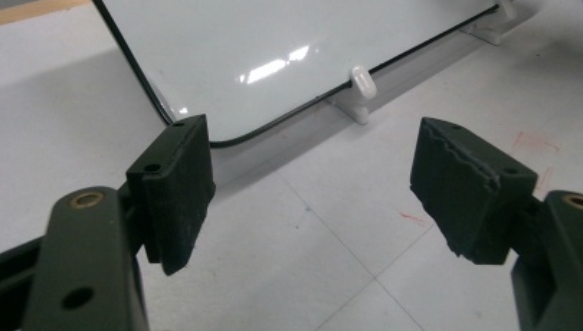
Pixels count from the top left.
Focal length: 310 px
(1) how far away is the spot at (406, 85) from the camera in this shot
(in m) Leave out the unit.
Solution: 0.242
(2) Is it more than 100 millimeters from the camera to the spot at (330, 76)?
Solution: Yes.
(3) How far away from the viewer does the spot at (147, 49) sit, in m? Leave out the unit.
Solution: 0.150
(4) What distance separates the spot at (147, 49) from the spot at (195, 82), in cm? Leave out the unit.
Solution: 2.6
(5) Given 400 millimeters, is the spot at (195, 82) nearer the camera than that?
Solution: Yes.
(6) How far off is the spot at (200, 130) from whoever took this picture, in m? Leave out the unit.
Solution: 0.100
